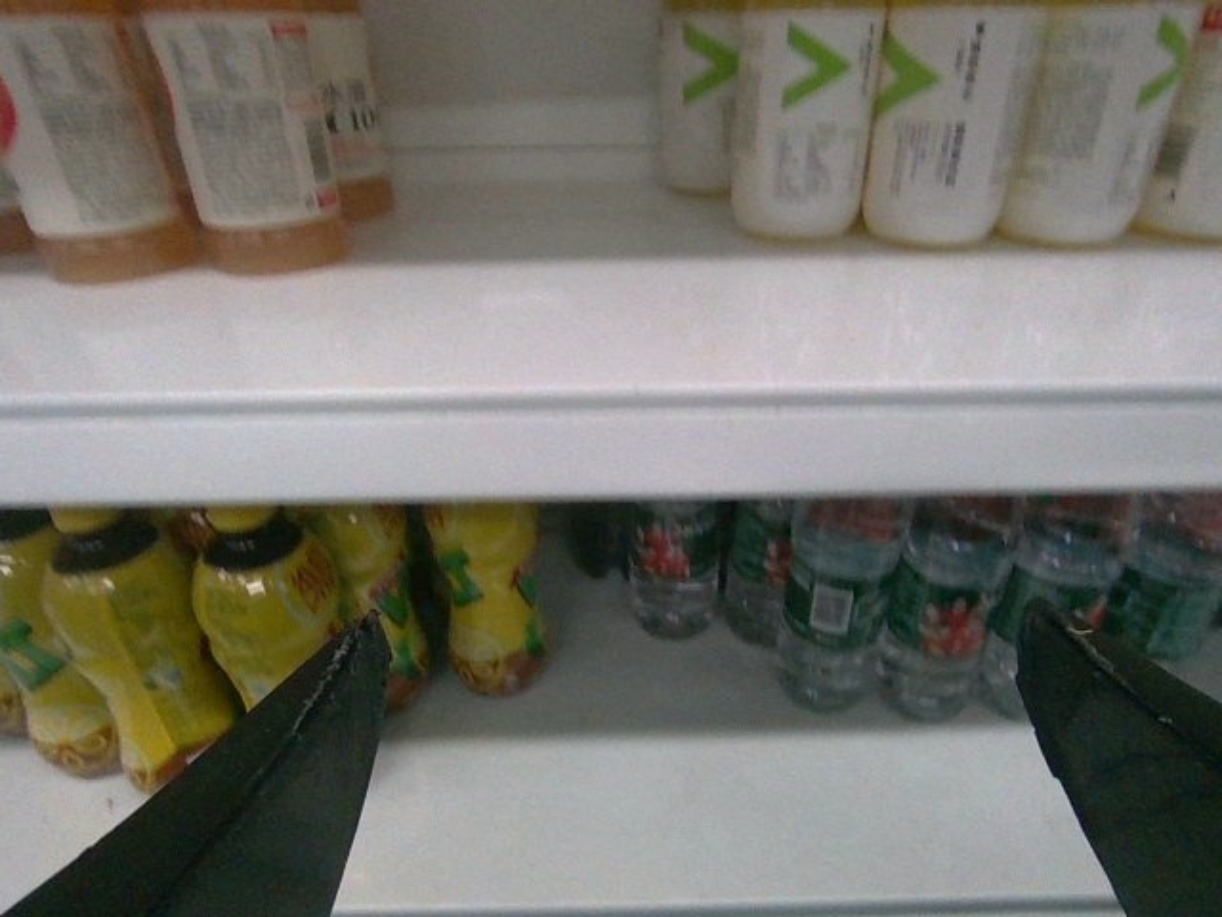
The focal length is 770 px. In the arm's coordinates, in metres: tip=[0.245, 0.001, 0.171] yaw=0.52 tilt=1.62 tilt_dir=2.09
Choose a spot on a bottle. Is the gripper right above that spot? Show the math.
Bottle: at (957, 554)
Going straight down, the gripper lands: below the picture
Error right in the picture: about 0.175 m
Error up in the picture: about 0.278 m
Picture right, in the arm's axes = (cos(yaw), sin(yaw)) = (cos(0.52), sin(0.52)) = (0.868, 0.497)
Picture up, in the arm's axes = (-sin(yaw), cos(yaw)) = (-0.497, 0.868)
Move = error right * picture right + error up * picture up = 0.175 * (0.868, 0.497) + 0.278 * (-0.497, 0.868) = (0.014, 0.328) m
Target = tip + move = (0.245, 0.001) + (0.014, 0.328) = (0.259, 0.329) m
Length of the move = sqrt(0.014^2 + 0.328^2) = 0.328 m
Lined up (within 0.02 m)? 0.328 >= 0.02, so no
